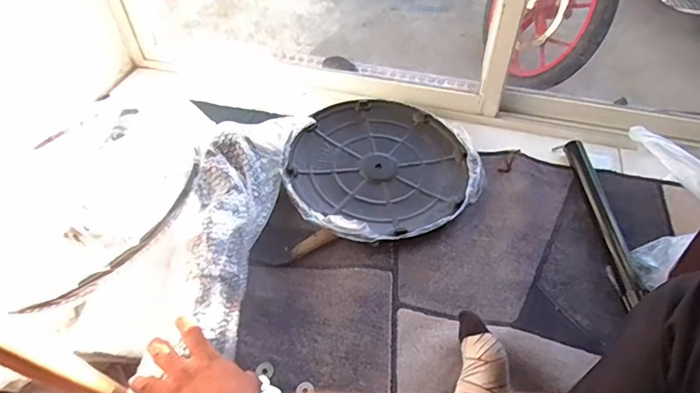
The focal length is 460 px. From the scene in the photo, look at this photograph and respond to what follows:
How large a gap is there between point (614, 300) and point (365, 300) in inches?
15.91

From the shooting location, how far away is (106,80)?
1113mm

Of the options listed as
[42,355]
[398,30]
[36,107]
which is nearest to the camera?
[42,355]

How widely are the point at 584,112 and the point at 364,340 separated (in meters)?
0.706

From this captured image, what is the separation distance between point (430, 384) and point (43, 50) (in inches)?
41.27

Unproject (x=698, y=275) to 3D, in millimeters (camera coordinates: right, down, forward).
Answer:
(356, 81, 454)

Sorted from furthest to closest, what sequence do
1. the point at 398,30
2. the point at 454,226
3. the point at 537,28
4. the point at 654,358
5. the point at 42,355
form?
the point at 398,30 > the point at 537,28 > the point at 454,226 > the point at 42,355 > the point at 654,358

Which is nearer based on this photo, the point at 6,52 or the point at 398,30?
the point at 6,52

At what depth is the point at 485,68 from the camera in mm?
959

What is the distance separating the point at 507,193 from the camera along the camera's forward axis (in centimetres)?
86.5

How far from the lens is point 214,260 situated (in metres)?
0.637

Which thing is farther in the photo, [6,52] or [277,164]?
[6,52]

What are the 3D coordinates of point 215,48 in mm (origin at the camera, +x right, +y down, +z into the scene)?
(-333, -368, 1167)

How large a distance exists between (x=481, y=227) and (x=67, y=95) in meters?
0.935

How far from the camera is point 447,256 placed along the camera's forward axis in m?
0.783

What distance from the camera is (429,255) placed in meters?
0.786

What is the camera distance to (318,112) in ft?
3.170

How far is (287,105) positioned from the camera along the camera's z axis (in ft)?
3.710

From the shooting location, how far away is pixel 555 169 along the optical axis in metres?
0.917

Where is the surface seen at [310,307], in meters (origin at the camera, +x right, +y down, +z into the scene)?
(-0.062, 0.174, 0.724)

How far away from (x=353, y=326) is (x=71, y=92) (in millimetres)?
839

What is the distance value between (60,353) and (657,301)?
74.5 cm

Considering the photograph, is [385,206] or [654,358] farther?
[385,206]
